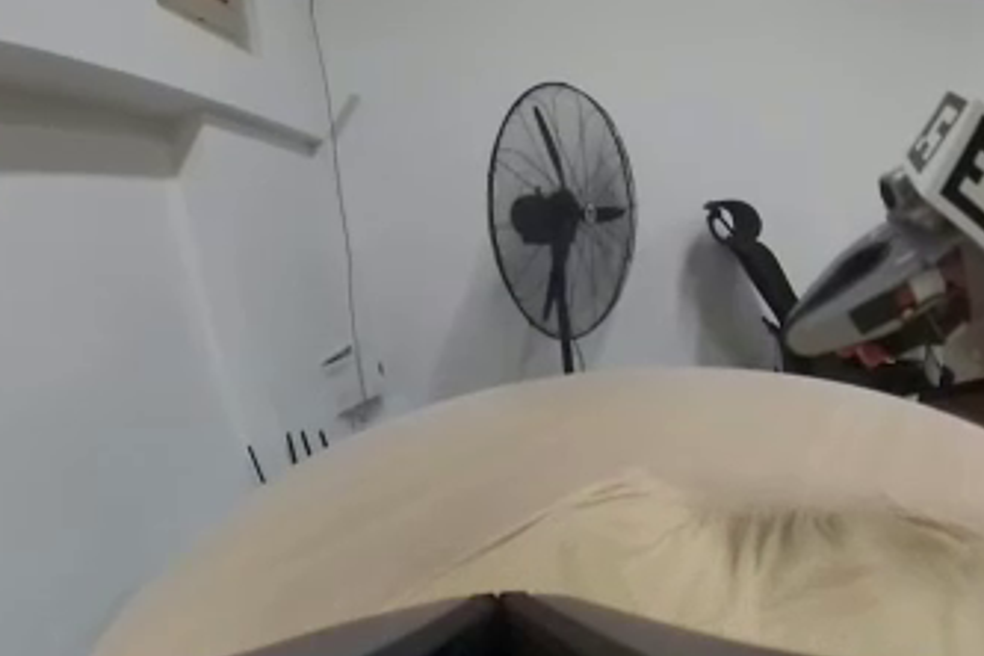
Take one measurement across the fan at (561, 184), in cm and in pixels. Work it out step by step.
Physical size ≈ 79.2 cm
Edges: (561, 84), (561, 341)
Size in pixels = 341 - 84 = 257 px
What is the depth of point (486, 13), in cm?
136.6
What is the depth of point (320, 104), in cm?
143.8
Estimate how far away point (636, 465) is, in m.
0.486
